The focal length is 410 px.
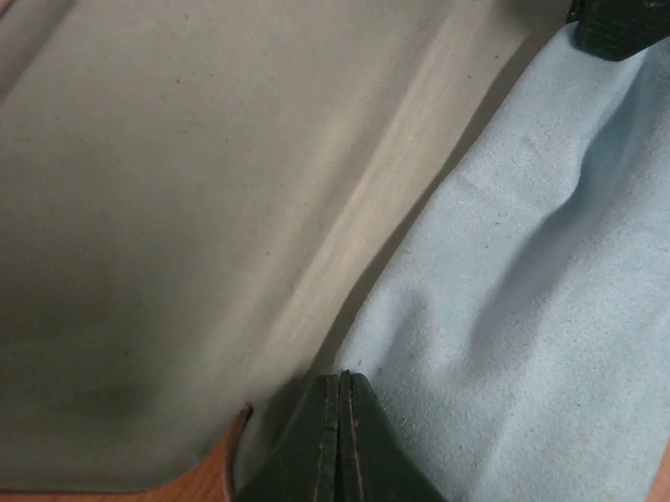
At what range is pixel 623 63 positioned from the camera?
10.6 centimetres

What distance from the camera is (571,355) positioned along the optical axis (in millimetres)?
93

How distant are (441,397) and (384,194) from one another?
5.1 cm

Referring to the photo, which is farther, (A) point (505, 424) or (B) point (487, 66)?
(B) point (487, 66)

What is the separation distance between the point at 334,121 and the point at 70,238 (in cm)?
7.4

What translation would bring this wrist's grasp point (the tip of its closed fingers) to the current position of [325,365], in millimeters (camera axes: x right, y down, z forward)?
(-3, -8, 2)

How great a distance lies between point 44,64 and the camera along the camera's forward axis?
0.362 feet

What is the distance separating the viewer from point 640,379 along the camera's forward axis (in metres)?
0.094

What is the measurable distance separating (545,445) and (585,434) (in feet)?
0.033

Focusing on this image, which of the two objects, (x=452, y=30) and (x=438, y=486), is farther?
(x=452, y=30)

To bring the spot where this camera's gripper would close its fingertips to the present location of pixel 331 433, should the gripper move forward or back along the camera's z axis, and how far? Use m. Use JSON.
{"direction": "back", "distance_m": 0.025}

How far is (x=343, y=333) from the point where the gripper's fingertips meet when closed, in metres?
0.016

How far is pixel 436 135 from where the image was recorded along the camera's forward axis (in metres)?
0.108

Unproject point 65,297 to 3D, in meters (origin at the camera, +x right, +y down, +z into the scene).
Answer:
(-0.065, 0.011, 0.099)

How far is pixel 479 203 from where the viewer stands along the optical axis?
0.101 meters

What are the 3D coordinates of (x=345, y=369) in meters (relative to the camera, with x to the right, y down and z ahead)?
(0.003, 0.027, 0.093)

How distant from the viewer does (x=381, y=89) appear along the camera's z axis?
0.363ft

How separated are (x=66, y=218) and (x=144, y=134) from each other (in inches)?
1.13

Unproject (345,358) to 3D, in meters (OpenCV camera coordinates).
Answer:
(0.003, 0.024, 0.094)

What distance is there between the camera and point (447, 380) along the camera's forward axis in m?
0.091

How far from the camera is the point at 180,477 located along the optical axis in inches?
3.69

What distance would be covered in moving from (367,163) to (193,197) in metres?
0.046

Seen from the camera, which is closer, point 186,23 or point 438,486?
point 438,486

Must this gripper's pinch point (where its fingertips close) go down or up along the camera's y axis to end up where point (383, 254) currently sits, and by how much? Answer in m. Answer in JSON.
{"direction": "up", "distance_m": 0.034}
